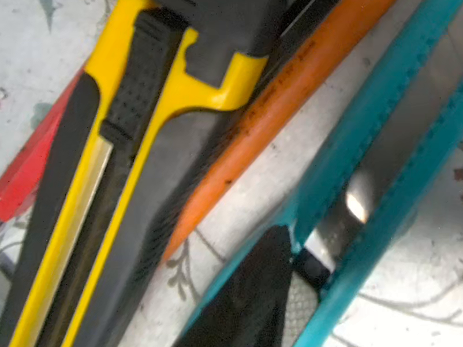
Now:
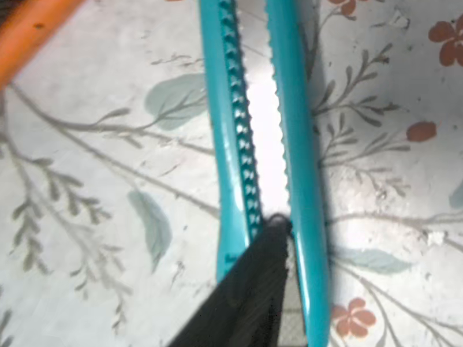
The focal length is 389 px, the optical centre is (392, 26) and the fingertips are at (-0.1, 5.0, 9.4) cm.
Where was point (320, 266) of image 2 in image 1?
out of view
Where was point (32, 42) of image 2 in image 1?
[218, 194]
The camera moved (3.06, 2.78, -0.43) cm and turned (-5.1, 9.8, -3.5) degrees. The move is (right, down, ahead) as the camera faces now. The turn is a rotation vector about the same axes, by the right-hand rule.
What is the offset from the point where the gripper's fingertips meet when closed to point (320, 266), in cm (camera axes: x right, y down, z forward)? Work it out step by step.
In image 1: out of view, so can't triangulate
Depth ≈ 12.1 cm
Right of the camera ≈ -2.2 cm
Down from the camera ≈ 7.0 cm
Offset = (right, down, depth) − fingertips = (-2.2, 7.0, 12.1) − (-0.1, 5.0, 9.4) = (-2.1, 2.0, 2.7) cm
Between the fingers? no
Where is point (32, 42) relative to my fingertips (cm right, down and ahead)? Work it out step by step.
In image 1: (218, 194)
Lens distortion: small
With the camera's turn undone = (218, 194) rotated by (5.1, -9.8, 3.5) degrees = (129, 155)
Shift in y = 155 − 42 = 113 px
Pixels from centre = 155 − 26 = 129 px
Depth = (focal length × move down − pixels from centre × move ahead) ÷ shift = (389 × 2.78 − 129 × (-0.43)) ÷ 113 = (1081.42 − (-55.47)) ÷ 113 = 1136.89 ÷ 113 = 10.1 cm
Right of the camera = (x − centre x) × depth ÷ focal length = (32 − 392) × 10.1 ÷ 389 = -9.3 cm
Down from the camera = (y − centre y) × depth ÷ focal length = (42 − 26) × 10.1 ÷ 389 = 0.4 cm
Offset = (right, down, depth) − fingertips = (-9.3, 0.4, 10.1) − (-0.1, 5.0, 9.4) = (-9.2, -4.6, 0.7) cm
Between the fingers? no
